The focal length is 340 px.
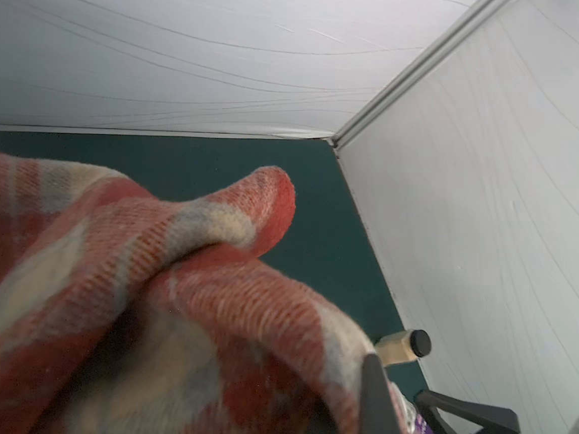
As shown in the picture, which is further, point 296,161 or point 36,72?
point 296,161

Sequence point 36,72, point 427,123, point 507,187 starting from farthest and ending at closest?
point 427,123
point 507,187
point 36,72

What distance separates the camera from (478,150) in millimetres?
584

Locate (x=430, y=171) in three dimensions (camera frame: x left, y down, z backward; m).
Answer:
(-0.294, -0.088, -0.658)

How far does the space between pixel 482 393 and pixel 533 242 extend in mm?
315

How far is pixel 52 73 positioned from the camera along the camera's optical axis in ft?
1.365

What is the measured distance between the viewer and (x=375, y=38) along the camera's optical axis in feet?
1.715

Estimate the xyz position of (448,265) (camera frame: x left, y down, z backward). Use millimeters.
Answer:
(-330, 93, -658)

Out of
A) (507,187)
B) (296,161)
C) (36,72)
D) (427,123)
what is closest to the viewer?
(36,72)

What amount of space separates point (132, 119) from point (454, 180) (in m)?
0.564

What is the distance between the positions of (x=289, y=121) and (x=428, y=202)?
0.327 m

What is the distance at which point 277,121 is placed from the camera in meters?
0.669

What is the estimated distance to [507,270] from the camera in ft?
1.894

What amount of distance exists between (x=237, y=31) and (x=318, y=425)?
45.2 centimetres

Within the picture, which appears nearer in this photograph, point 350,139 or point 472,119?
point 472,119

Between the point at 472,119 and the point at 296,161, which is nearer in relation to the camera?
the point at 472,119

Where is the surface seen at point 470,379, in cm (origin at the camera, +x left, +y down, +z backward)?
(-37.5, 31.4, -66.6)

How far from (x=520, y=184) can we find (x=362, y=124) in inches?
13.76

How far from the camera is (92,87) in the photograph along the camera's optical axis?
1.476 ft

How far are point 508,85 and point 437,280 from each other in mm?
383

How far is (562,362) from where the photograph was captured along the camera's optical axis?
0.537m

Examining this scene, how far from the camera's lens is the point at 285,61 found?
510 mm

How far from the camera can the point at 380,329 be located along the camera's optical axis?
2.191ft
